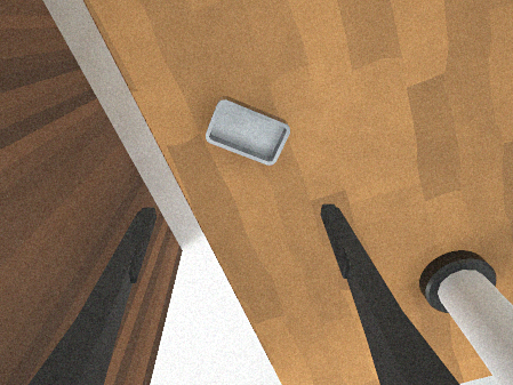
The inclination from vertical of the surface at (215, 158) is 90°.
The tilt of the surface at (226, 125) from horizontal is 0°.
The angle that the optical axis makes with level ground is 63°.
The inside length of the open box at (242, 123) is 0.07 m.
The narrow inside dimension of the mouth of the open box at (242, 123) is 0.04 m.
